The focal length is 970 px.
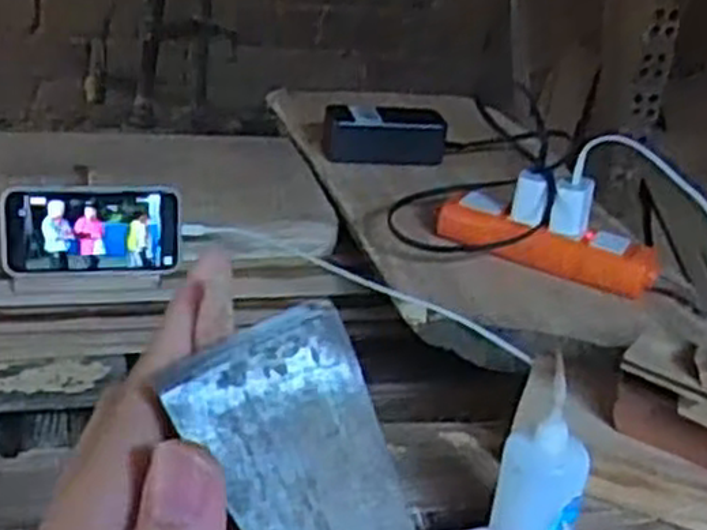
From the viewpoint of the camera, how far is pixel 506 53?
2046 mm

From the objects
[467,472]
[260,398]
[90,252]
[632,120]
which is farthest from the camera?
[632,120]

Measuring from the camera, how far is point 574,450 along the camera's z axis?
1.818 ft

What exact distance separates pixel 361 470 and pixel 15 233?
0.689 m

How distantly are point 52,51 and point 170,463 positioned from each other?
73.84 inches

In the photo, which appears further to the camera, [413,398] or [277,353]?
[413,398]

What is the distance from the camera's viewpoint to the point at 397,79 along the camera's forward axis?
2.106 meters

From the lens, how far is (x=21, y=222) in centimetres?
82.9

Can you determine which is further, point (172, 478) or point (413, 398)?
point (413, 398)

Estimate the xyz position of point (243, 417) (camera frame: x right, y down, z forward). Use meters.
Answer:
(-0.023, 0.032, 0.202)

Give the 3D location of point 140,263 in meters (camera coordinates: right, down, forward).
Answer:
(-0.190, -0.001, 0.865)

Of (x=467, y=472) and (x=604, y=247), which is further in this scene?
(x=604, y=247)

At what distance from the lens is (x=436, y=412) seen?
899 mm

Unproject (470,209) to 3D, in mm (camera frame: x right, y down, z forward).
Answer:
(109, -52, 911)

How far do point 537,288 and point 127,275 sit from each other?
364 mm

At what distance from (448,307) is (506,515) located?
269 mm

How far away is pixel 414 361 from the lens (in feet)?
2.961

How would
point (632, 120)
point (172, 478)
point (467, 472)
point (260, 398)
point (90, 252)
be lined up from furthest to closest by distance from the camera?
point (632, 120), point (90, 252), point (467, 472), point (260, 398), point (172, 478)

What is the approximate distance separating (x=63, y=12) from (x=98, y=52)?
100 mm

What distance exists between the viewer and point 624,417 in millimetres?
651

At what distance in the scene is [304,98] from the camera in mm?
1276

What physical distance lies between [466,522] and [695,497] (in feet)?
0.482

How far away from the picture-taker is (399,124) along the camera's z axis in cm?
105.9
